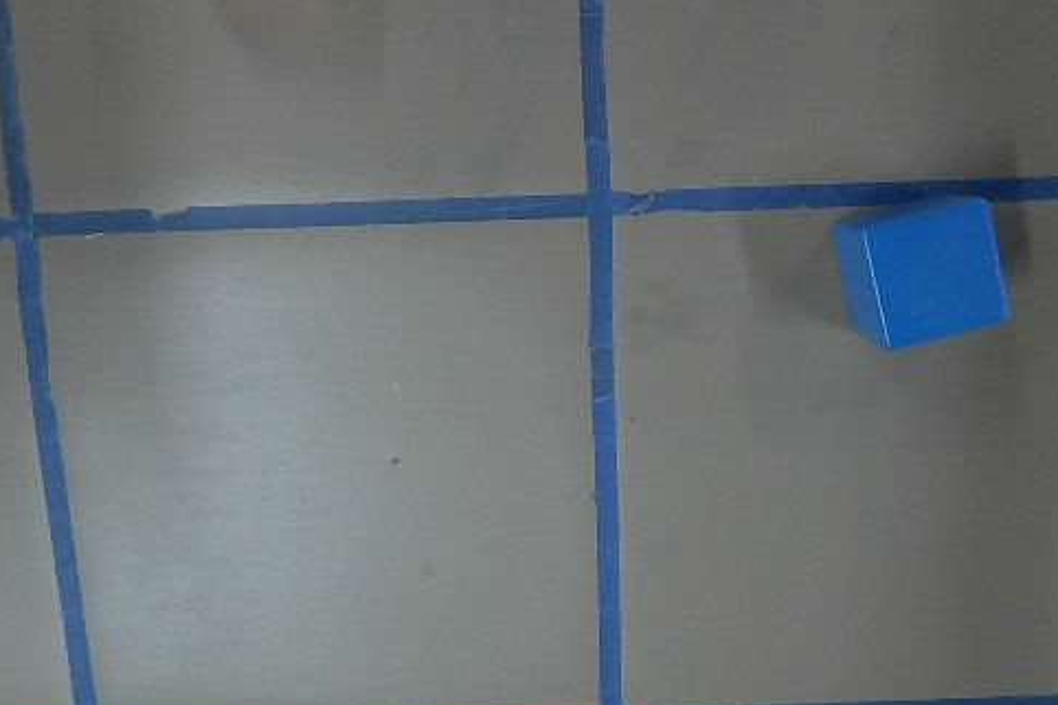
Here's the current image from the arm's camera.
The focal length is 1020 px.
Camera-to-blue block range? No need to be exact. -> 15 inches
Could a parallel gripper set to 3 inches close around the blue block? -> yes
